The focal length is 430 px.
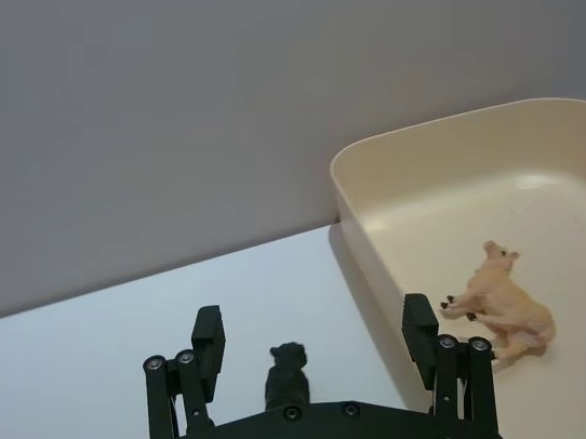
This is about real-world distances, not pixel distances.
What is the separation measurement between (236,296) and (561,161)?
0.327 metres

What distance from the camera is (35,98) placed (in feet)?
0.958

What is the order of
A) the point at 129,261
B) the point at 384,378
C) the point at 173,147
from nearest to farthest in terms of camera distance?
the point at 384,378 < the point at 173,147 < the point at 129,261

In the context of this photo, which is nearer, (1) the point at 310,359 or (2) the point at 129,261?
(1) the point at 310,359

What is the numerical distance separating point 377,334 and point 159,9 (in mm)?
271

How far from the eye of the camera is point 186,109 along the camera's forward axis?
327 millimetres

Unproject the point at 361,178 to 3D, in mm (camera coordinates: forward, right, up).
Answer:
(377, 60, 36)

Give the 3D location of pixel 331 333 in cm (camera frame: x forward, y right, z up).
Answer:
(31.4, 2.8, -8.4)

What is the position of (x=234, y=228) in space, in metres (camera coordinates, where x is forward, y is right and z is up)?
(0.398, -0.055, -0.009)

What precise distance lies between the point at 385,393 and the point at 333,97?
0.751ft

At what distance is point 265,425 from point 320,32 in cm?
28.7

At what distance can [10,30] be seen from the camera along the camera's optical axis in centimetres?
26.8

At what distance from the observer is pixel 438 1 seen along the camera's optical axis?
332mm

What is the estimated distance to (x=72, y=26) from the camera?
276 millimetres

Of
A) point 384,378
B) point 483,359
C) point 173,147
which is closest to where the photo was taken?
point 483,359

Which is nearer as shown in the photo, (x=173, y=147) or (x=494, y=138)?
(x=173, y=147)

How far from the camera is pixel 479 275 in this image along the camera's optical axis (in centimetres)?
29.8

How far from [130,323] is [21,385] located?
85mm

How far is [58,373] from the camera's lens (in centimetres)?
31.0

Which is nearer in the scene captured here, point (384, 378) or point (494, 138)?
point (384, 378)

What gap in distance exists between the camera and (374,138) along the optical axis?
366 millimetres

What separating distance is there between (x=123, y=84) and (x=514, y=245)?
328mm

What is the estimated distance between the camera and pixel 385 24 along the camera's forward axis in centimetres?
33.1
